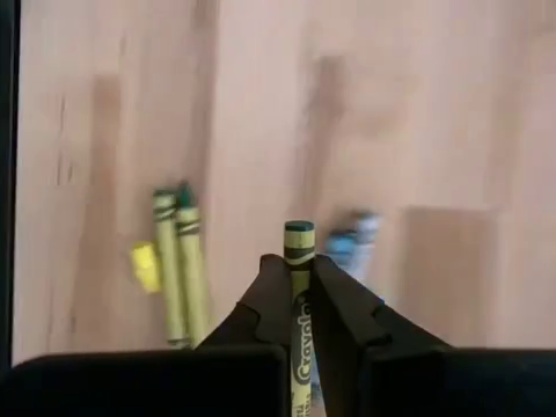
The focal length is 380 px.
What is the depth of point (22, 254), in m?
0.177
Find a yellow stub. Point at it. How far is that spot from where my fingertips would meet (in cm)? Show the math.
Where the fingertips would meet: pixel (307, 272), depth ≈ 10.9 cm
Yellow stub: pixel (141, 254), depth ≈ 16.5 cm
Forward = object depth − fingertip depth = 16.5 − 10.9 = 5.6 cm
Right of the fingertips ≈ -6.8 cm
Down from the fingertips ≈ 0.2 cm
Distance = √(forward² + right² + down²) = √(5.6² + (-6.8)² + 0.2²) = 8.8 cm
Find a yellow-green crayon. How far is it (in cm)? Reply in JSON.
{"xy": [299, 229], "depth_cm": 10.1}
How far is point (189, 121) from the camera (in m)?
0.168
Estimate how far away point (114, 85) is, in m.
0.169
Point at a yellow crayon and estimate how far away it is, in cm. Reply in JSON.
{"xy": [188, 212], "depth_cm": 16.6}
